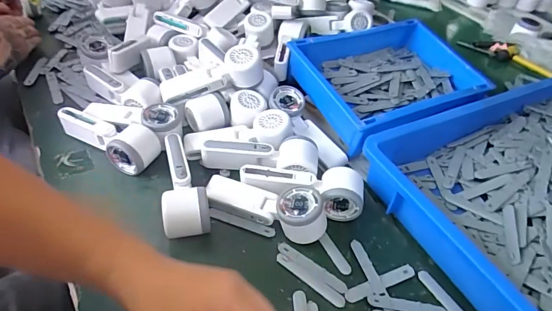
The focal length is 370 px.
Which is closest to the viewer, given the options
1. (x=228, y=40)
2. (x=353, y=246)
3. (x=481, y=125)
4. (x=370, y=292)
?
(x=370, y=292)

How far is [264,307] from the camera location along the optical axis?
0.322m

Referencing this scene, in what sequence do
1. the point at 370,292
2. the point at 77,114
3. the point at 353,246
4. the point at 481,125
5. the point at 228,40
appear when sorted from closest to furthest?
the point at 370,292
the point at 353,246
the point at 77,114
the point at 481,125
the point at 228,40

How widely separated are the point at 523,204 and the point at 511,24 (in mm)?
680

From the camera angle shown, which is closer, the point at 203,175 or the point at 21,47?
the point at 203,175

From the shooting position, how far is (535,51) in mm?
845

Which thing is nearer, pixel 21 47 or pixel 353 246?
pixel 353 246

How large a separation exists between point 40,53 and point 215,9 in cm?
36.3

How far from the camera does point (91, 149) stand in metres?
0.559

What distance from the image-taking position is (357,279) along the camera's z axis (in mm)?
447

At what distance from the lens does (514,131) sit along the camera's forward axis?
1.991ft

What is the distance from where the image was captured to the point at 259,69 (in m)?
0.591

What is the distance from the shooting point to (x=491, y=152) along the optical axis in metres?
0.585

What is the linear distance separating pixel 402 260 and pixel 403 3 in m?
0.815

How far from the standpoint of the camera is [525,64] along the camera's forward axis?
0.863 metres

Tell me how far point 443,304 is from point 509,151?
291mm

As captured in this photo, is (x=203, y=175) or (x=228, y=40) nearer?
(x=203, y=175)

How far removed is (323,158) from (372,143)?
3.53 inches

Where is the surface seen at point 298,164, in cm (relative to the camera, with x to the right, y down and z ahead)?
(3.2, 1.2, 51.6)

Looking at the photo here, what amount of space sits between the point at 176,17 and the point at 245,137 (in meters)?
0.333

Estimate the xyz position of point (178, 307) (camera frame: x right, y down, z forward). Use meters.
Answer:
(-0.078, 0.121, 0.292)

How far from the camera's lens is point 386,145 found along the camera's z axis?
525mm

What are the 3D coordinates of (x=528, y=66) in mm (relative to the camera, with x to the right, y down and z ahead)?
(591, -208, 863)
